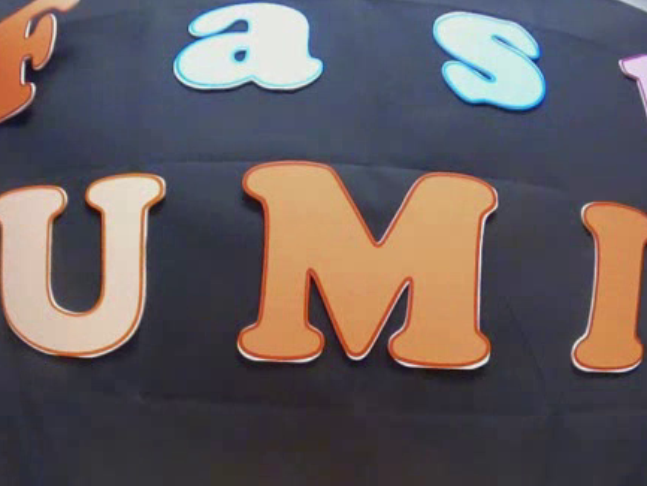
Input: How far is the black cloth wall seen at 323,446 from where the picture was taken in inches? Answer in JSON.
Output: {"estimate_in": 25.7}
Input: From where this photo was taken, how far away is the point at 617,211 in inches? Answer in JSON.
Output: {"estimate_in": 30.4}
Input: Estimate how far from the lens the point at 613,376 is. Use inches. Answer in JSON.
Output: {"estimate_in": 29.1}
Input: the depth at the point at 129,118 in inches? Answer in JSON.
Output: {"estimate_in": 27.8}
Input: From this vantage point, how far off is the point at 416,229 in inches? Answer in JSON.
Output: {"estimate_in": 27.8}
